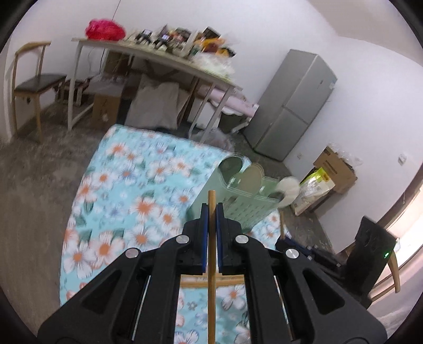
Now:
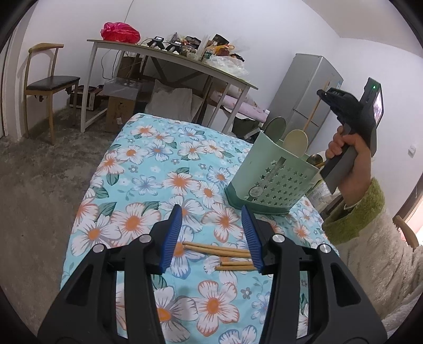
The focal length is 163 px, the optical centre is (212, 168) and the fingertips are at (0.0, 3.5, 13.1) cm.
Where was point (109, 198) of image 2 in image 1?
[86, 226]
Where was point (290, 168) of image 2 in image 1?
[243, 203]
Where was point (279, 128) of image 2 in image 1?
[234, 165]
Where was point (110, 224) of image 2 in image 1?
[88, 249]
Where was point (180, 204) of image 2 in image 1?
[141, 232]
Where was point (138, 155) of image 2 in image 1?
[110, 181]
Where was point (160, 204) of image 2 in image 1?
[124, 232]
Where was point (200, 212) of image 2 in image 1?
[157, 239]
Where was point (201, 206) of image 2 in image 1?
[159, 232]
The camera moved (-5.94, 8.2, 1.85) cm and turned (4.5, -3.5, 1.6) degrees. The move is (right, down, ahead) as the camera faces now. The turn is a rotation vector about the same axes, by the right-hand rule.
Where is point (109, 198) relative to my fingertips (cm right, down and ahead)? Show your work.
Same point in image 1: (86, 226)
Lens distortion: too large to triangulate
Estimated depth ≈ 19.5 cm
Right of the camera ≈ -14.5 cm
Down from the camera ≈ 4.2 cm
From the fingertips = (right, down, depth) - fingertips = (-14.5, 4.2, 19.5) - (0.0, 3.5, 13.1) = (-14.5, 0.7, 6.4) cm
Between the fingers? no
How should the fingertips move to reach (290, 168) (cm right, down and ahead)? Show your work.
Same point in image 1: (243, 203)
Lens distortion: small
Corrected for the turn = (243, 203) rotated by (-4.5, 3.5, -1.6) degrees = (255, 216)
Disparity in y = 216 - 168 = 48 px
Pixels from centre = 216 - 168 = 48 px
Depth = (focal length × move down - pixels from centre × move ahead) / disparity = (163 × 8.2 - 48 × 1.85) / 48 = (1336.6 - 88.8) / 48 = 1247.8 / 48 = 26.0 cm
Right of the camera ≈ 13.6 cm
Down from the camera ≈ 0.0 cm
From the fingertips = (right, down, depth) - fingertips = (13.6, 0.0, 26.0) - (0.0, 3.5, 13.1) = (13.6, -3.5, 12.9) cm
Between the fingers? no
